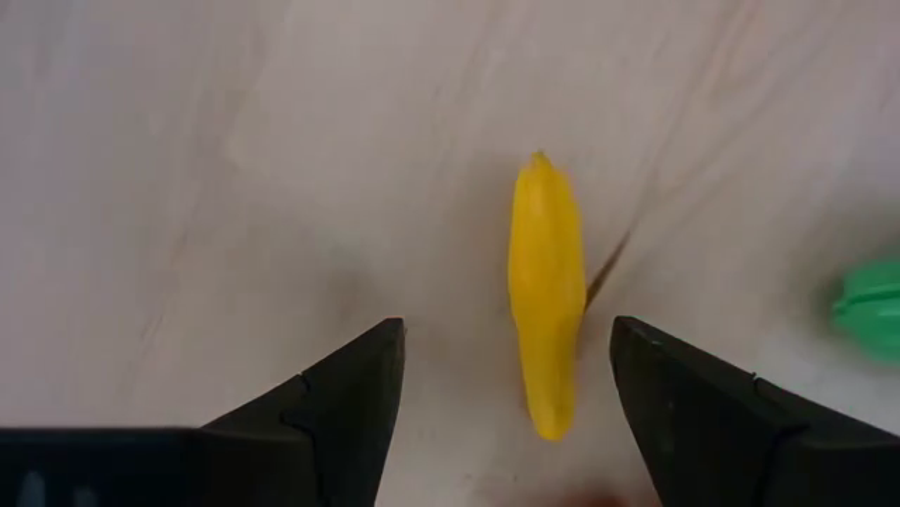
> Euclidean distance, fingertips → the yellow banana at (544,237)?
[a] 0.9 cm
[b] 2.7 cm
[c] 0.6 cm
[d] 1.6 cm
b
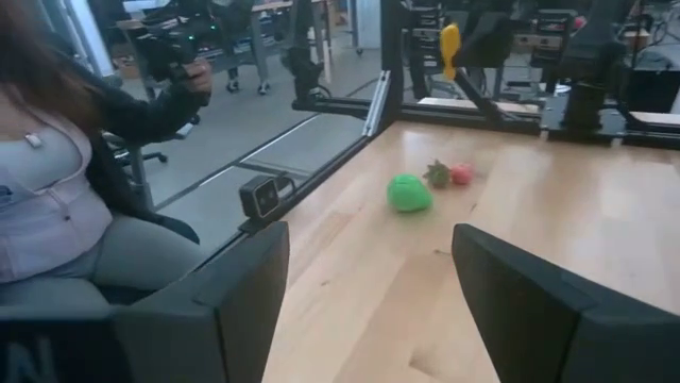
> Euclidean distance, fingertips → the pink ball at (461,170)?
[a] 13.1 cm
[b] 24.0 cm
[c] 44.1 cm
c
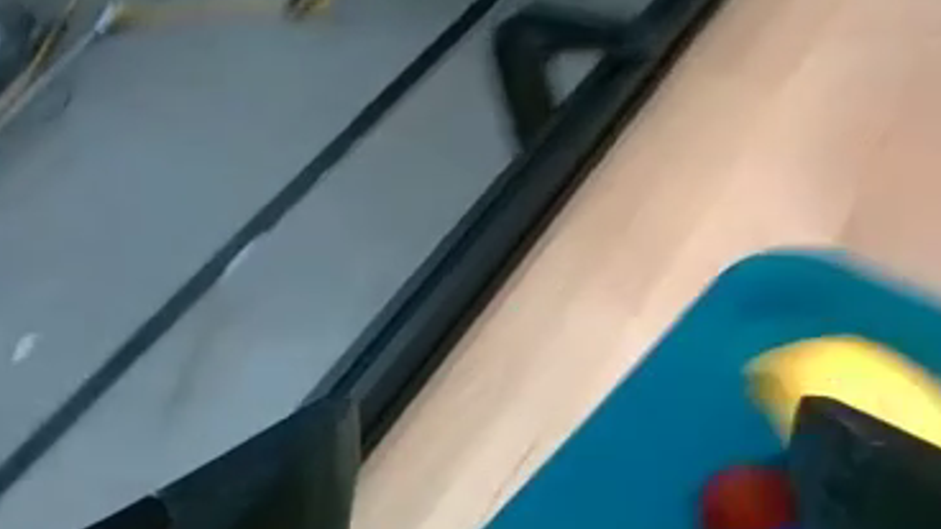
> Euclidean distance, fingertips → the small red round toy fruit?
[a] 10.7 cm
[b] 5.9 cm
a
